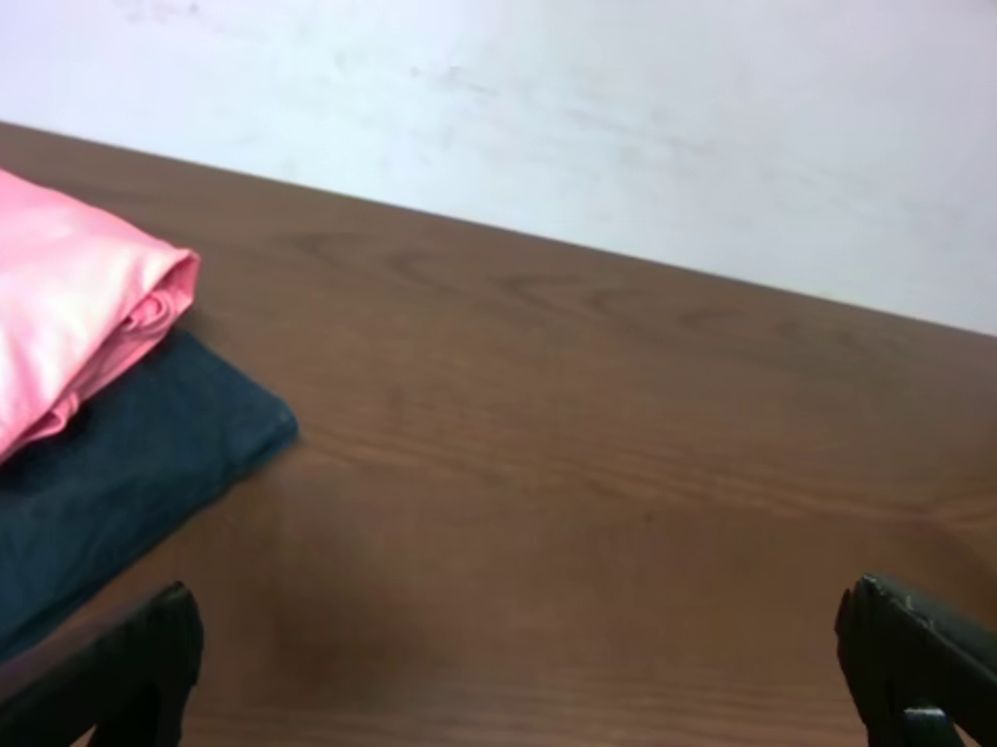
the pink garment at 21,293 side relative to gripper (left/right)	Left
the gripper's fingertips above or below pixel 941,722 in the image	Above
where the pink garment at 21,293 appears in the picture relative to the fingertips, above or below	Above
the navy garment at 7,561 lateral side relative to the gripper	Left
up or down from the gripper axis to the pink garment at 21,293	Down
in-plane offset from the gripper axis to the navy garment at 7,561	22.6 cm left, 13.1 cm down
